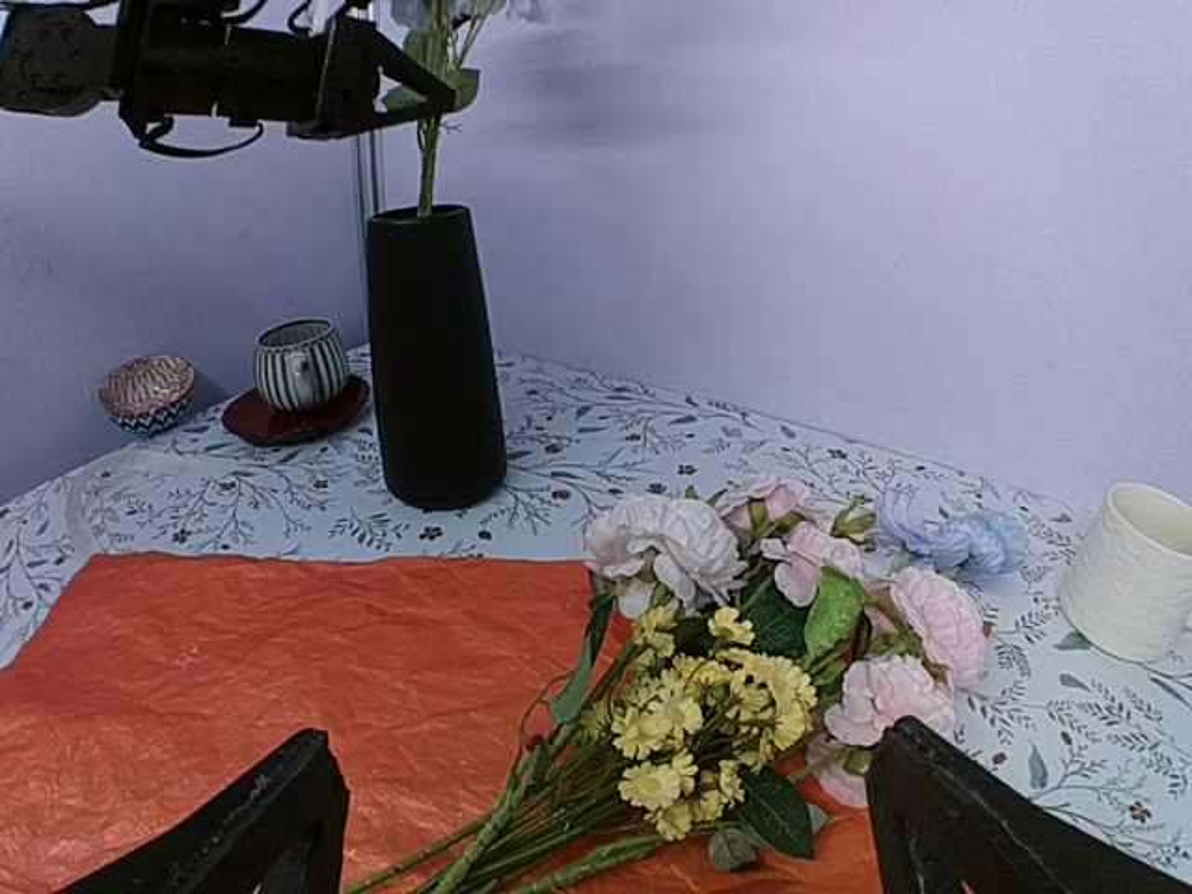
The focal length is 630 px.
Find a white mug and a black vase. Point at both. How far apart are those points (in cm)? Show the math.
White mug: pixel (1127, 582), depth ≈ 28.8 cm
Black vase: pixel (440, 429), depth ≈ 43.4 cm
Offset in the image plane ≈ 44.5 cm
Depth offset = 43.4 - 28.8 = 14.6 cm
Total distance = √(offset in the image plane² + depth offset²) = √(44.5² + 14.6²) = 46.8 cm
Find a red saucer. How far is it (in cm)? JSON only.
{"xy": [250, 418], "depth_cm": 57.2}
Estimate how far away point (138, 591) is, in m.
0.352
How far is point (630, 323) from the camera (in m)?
0.667
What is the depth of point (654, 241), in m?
0.613
